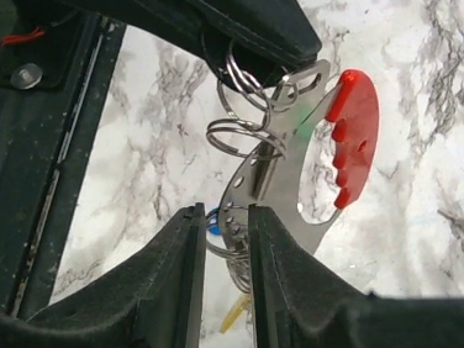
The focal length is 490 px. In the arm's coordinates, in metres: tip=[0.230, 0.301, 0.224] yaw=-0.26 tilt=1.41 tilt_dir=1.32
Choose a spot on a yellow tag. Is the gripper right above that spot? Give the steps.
Yellow tag: at (233, 315)
Spot straight below the gripper: (227, 229)
Error right in the image ≈ -0.011 m
Error up in the image ≈ 0.018 m (measured parallel to the ground, though from here the point appears below the landing spot)
Image right, in the arm's axes = (cos(yaw), sin(yaw)) = (cos(-0.26), sin(-0.26)) = (0.966, -0.257)
Image up, in the arm's axes = (-sin(yaw), cos(yaw)) = (0.257, 0.966)
Move = error right · image right + error up · image up = -0.011 · (0.966, -0.257) + 0.018 · (0.257, 0.966) = (-0.006, 0.020) m
New position = tip + move = (0.230, 0.301) + (-0.006, 0.020) = (0.224, 0.321) m
Distance to move = √((-0.006)² + 0.020²) = 0.021 m
Lined up (within 0.02 m)? 0.021 ≥ 0.02, so no
